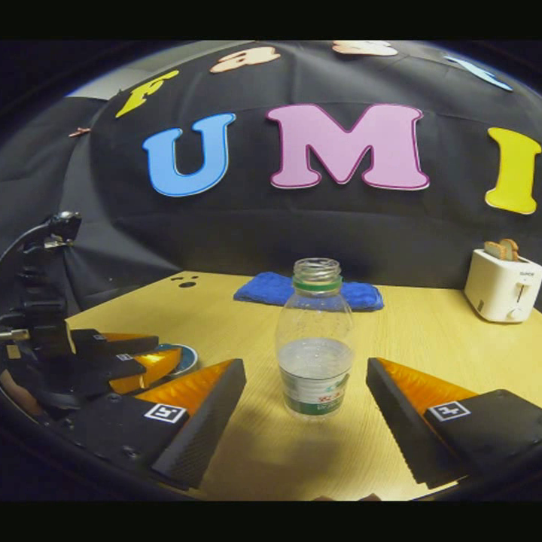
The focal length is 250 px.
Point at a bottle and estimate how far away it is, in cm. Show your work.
Pixel: (315, 354)
Endpoints: (275, 339), (349, 339)
Size in pixels = 349 − 275 = 74 px
Physical size ≈ 5.6 cm
Depth = focal length × physical size ÷ size in pixels = 250 × 5.6 ÷ 74 = 18.9 cm
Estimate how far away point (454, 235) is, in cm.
52.5
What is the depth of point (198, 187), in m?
0.630
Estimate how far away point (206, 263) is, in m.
0.764
